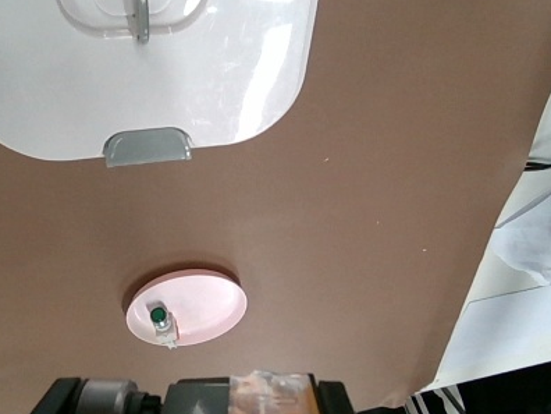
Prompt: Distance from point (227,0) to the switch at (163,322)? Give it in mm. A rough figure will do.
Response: ~564 millimetres.

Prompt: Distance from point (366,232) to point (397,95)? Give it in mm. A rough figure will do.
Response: ~235 millimetres.

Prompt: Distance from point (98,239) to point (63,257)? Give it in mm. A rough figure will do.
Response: ~55 millimetres.

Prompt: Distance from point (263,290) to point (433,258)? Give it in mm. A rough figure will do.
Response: ~282 millimetres.

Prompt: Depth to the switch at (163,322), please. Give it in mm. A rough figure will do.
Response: ~793 millimetres.

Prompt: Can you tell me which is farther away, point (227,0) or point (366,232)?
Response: Point (366,232).

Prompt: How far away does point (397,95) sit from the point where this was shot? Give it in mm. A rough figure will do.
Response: ~623 millimetres.

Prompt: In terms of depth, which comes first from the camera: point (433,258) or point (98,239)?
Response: Point (98,239).

